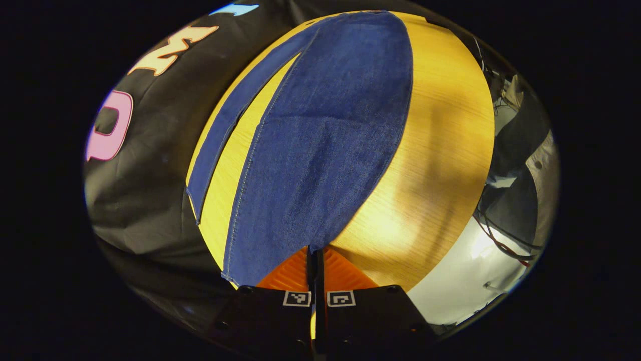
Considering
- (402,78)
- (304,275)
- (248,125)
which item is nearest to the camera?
(304,275)

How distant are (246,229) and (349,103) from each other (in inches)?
9.36

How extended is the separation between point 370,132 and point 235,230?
25.4 cm

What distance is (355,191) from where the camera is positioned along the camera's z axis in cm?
14.0

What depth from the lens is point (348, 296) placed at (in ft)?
0.20

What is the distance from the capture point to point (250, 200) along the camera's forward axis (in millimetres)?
216

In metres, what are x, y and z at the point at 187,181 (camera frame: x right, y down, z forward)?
(-0.551, -0.008, 0.498)

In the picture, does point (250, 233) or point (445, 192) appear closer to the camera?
point (445, 192)

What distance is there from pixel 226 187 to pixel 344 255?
0.26 meters

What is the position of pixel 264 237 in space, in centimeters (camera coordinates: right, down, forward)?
(-7.3, 8.0, 19.0)

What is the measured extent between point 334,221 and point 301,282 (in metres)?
0.07

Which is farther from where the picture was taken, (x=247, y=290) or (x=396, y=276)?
(x=396, y=276)

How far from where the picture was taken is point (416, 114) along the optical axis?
12.0cm

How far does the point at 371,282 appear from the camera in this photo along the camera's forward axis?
78 millimetres

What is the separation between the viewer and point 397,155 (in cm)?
12.7

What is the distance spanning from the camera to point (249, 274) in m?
0.20

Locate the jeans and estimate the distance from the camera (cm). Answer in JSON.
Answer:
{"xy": [320, 140], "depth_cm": 16.7}

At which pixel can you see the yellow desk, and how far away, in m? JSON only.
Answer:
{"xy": [441, 150], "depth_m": 0.106}

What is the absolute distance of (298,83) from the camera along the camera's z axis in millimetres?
210
